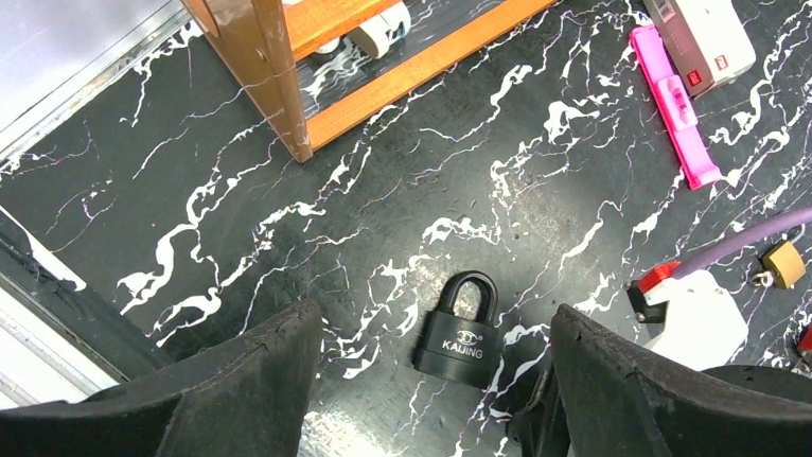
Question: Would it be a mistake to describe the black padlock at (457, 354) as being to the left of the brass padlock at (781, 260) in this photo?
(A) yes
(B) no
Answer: (B)

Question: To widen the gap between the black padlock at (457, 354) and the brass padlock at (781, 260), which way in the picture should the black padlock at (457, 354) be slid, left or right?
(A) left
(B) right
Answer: (A)

